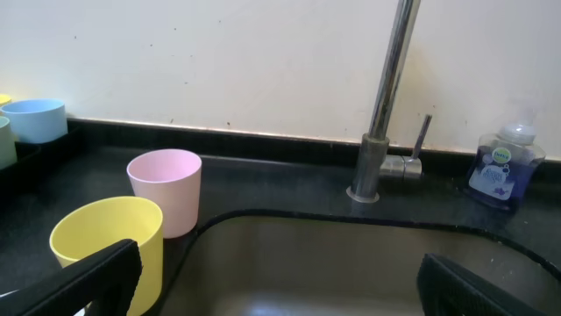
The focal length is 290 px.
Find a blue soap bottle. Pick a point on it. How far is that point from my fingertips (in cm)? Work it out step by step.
Where the fingertips would meet: at (282, 246), depth ≈ 9.8 cm
Blue soap bottle: at (500, 171), depth ≈ 38.8 cm
Ahead = object depth - fingertip depth = 38.8 - 9.8 = 29.0 cm
Right of the fingertips ≈ 29.9 cm
Down from the fingertips ≈ -1.5 cm
Distance = √(ahead² + right² + down²) = √(29.0² + 29.9² + (-1.5)²) = 41.7 cm
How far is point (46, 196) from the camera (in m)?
0.35
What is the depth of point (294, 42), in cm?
40.5
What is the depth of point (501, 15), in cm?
38.8
